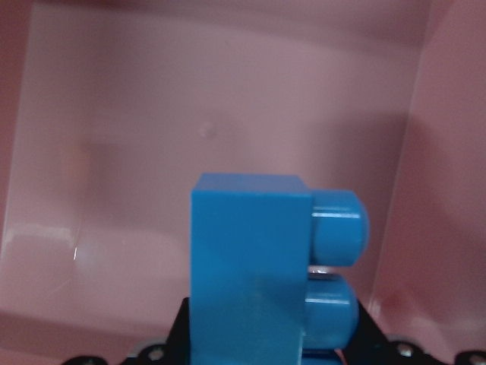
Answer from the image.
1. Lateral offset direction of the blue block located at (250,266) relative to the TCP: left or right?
left
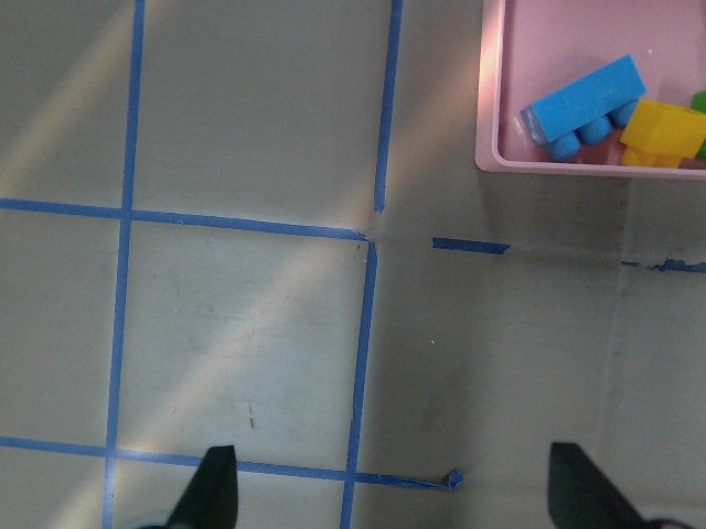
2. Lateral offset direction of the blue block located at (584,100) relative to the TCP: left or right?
right
